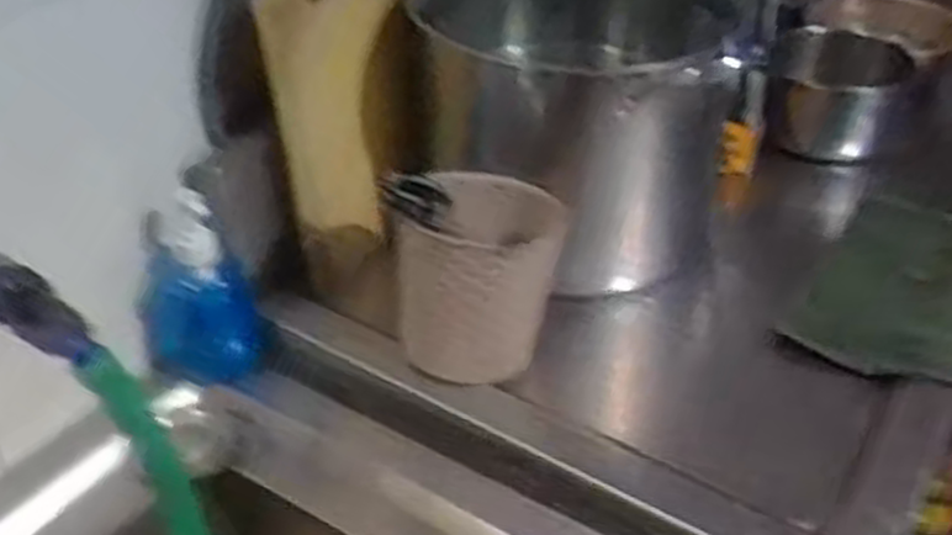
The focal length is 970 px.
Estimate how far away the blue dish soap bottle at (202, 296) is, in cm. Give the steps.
Opposite edges: (174, 193), (245, 377)
Real size ≈ 17.2 cm
Apparent size = √((245 - 174)² + (377 - 193)²) = 197 px
Depth = focal length × real size / apparent size = 970 × 17.2 / 197 = 84.7 cm
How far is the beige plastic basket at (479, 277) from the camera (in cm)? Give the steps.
Opposite edges: (479, 173), (479, 384)
Real size ≈ 18.3 cm
Apparent size = 384 - 173 = 211 px
Depth = focal length × real size / apparent size = 970 × 18.3 / 211 = 84.1 cm
